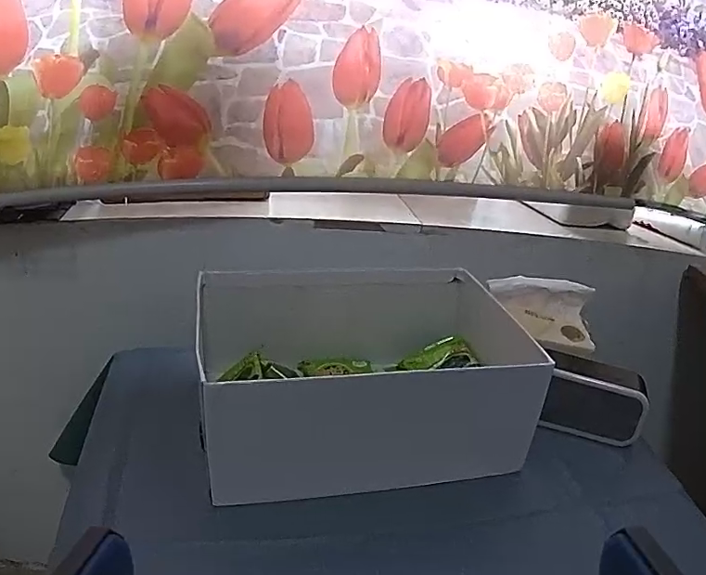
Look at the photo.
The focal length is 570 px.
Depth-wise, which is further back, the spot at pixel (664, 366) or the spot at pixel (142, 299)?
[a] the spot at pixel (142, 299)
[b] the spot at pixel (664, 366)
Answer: [b]
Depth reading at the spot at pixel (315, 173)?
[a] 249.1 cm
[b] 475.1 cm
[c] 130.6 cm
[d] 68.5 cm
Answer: [d]
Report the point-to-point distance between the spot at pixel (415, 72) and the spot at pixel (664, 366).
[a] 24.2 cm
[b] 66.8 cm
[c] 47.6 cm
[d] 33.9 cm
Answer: [b]
